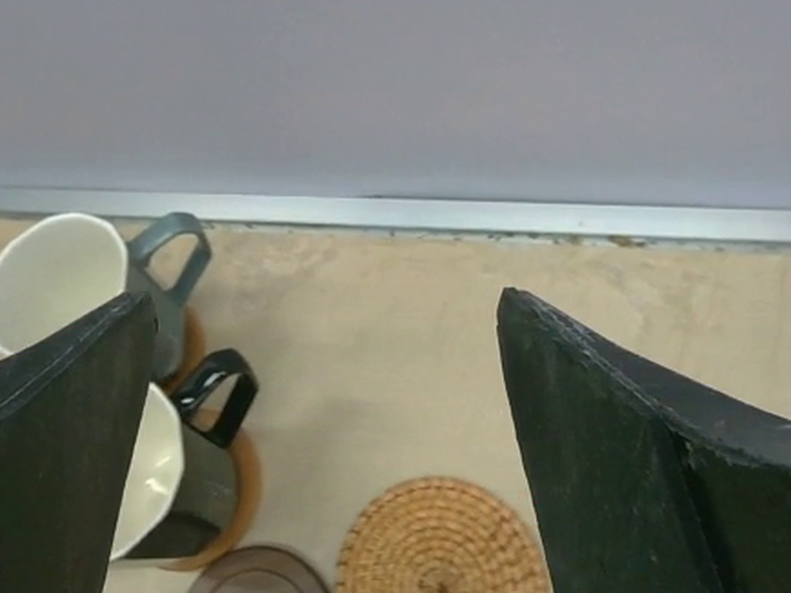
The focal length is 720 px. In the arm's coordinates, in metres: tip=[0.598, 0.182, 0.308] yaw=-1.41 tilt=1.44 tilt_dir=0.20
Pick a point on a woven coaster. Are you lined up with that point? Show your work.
Woven coaster: pixel (442, 564)
Spot straight below the gripper: (452, 522)
Gap right in the picture ~ -0.006 m
Gap up in the picture ~ -0.019 m
Picture right, in the arm's axes = (cos(yaw), sin(yaw)) = (cos(-1.41), sin(-1.41)) = (0.160, -0.987)
Picture up, in the arm's axes = (-sin(yaw), cos(yaw)) = (0.987, 0.160)
Move = gap right * picture right + gap up * picture up = -0.006 * (0.160, -0.987) + (-0.019) * (0.987, 0.160) = (-0.020, 0.003) m
Target = tip + move = (0.598, 0.182) + (-0.020, 0.003) = (0.578, 0.185) m
Distance to move = sqrt((-0.020)**2 + 0.003**2) = 0.02022 m
Lined up (within 0.02 m)? 0.02022 >= 0.02, so no
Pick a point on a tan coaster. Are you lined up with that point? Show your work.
Tan coaster: pixel (244, 450)
Spot straight below the gripper: (452, 522)
Gap right in the picture ~ -0.118 m
Gap up in the picture ~ 0.043 m
Picture right, in the arm's axes = (cos(yaw), sin(yaw)) = (cos(-1.41), sin(-1.41)) = (0.160, -0.987)
Picture up, in the arm's axes = (-sin(yaw), cos(yaw)) = (0.987, 0.160)
Move = gap right * picture right + gap up * picture up = -0.118 * (0.160, -0.987) + 0.043 * (0.987, 0.160) = (0.024, 0.123) m
Target = tip + move = (0.598, 0.182) + (0.024, 0.123) = (0.622, 0.305) m
Distance to move = sqrt(0.024**2 + 0.123**2) = 0.125 m
Lined up (within 0.02 m)? 0.125 >= 0.02, so no
